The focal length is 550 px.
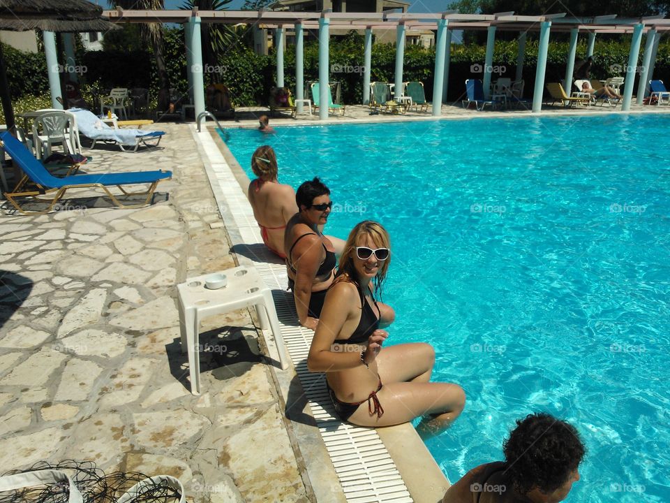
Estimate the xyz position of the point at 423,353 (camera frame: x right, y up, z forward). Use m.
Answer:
(0.57, -0.65, 3.47)

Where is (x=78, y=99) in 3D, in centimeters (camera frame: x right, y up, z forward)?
(-657, 389, 1398)

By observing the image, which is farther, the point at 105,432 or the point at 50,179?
the point at 50,179

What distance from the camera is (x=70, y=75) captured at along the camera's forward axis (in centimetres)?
1680

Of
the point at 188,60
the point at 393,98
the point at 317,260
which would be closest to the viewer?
the point at 317,260

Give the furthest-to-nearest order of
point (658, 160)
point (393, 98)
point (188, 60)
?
1. point (393, 98)
2. point (188, 60)
3. point (658, 160)

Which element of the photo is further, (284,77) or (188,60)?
(284,77)

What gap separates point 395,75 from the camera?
66.1ft

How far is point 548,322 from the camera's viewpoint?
5484mm

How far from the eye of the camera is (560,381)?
4582 millimetres

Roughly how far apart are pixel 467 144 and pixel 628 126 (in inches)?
263

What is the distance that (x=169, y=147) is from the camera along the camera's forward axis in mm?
11750

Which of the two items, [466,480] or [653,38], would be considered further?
[653,38]

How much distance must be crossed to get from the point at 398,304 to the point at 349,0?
156 ft

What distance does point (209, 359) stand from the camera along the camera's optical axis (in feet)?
12.1

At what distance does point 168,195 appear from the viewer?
7.78 metres

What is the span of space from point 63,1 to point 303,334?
5.74 m

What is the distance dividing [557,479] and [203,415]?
1967 millimetres

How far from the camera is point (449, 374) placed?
4.71 m

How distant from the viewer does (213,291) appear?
3.49 meters

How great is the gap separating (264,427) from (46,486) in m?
1.08

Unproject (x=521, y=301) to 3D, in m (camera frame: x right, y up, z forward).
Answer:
(2.03, -0.54, 5.93)

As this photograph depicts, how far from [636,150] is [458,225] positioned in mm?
8481
